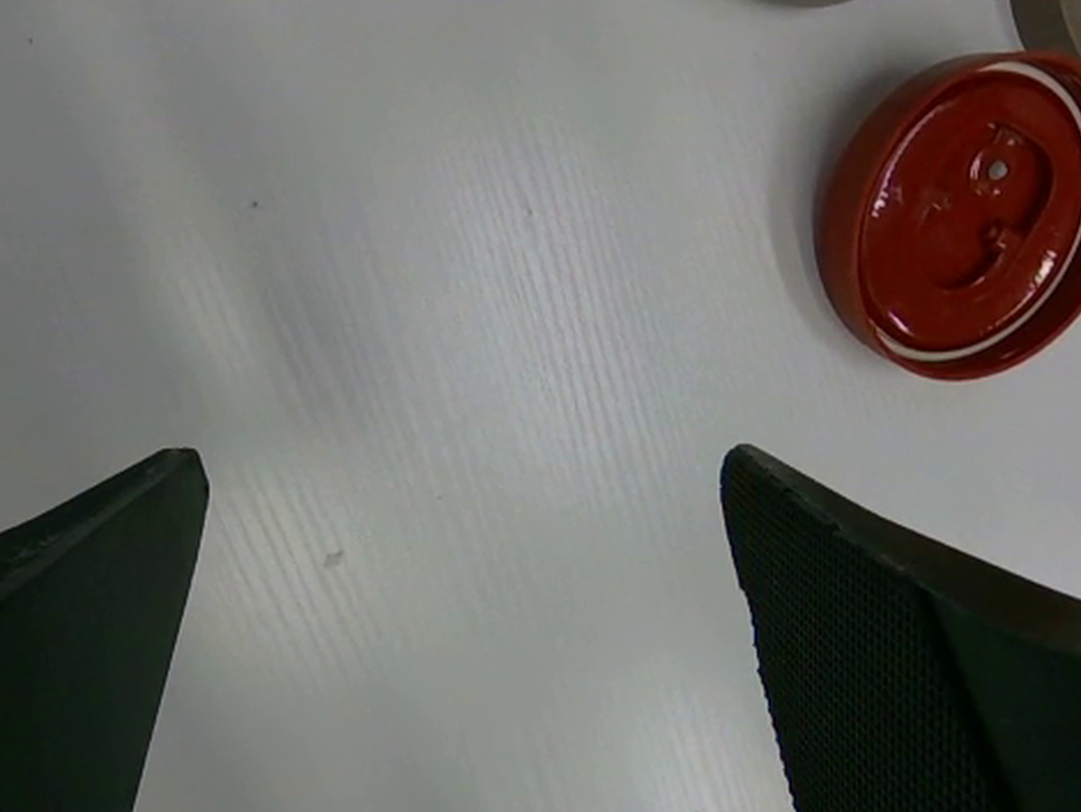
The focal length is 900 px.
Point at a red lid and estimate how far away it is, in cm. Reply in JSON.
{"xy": [976, 210], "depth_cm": 32.6}
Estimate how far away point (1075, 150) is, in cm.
32.4
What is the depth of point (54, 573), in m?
0.097
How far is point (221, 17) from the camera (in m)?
0.247
